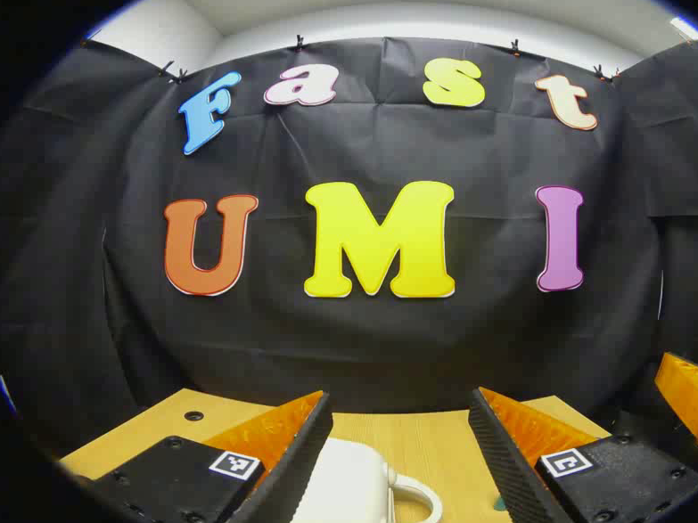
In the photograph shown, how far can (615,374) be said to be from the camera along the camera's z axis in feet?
1.59

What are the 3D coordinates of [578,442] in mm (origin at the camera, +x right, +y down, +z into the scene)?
(74, 71, 53)

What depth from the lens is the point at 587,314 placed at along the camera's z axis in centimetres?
53.0

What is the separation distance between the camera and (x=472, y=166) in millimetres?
609

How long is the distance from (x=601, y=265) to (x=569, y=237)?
5.51 inches

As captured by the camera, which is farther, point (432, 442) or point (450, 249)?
point (450, 249)

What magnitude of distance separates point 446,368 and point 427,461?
0.27m

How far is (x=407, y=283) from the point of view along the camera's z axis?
0.61 m

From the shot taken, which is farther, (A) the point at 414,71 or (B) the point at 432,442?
(A) the point at 414,71

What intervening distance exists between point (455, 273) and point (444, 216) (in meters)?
0.15

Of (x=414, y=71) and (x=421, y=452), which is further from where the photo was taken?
(x=414, y=71)

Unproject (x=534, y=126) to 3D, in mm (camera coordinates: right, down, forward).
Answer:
(494, -452, 587)

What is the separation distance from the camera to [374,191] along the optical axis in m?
0.64

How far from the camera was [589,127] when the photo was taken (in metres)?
0.55

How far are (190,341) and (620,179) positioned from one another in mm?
1356

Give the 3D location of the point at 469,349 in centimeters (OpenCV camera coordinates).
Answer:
(27.2, 23.4, 58.2)

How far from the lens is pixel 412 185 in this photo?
62.5cm

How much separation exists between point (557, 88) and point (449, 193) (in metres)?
0.64

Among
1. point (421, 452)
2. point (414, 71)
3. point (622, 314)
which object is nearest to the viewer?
point (421, 452)

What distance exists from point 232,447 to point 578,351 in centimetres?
80.7

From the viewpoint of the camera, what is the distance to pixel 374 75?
2.202 feet

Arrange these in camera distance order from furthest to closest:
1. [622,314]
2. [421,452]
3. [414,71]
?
[414,71]
[622,314]
[421,452]

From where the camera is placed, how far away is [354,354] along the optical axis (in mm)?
619
